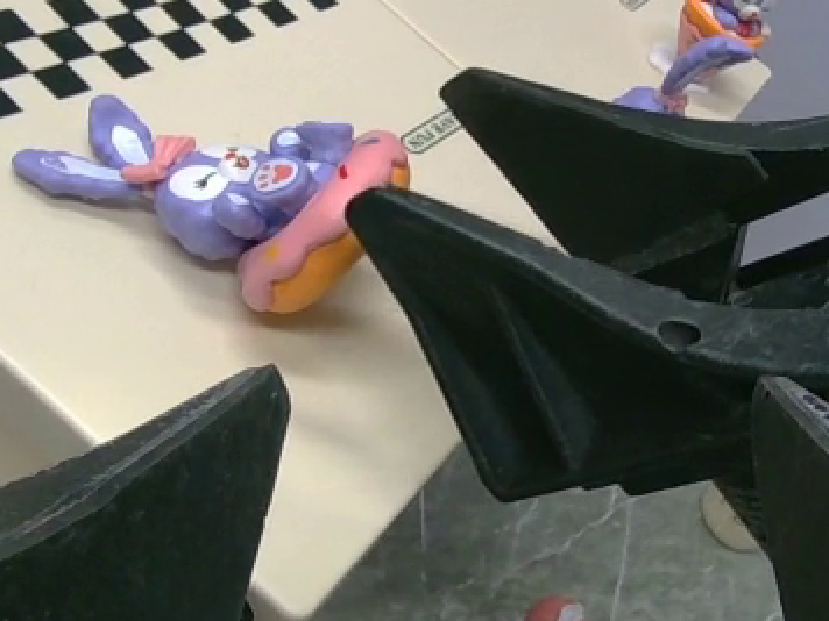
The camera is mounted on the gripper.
Left or right of the claw is the purple bunny @ (x=222, y=198)?
=> left
how much further forward from fingertips to the purple bunny @ (x=222, y=198)
[inches] Round it. Say it as you would aloud.
=> three inches
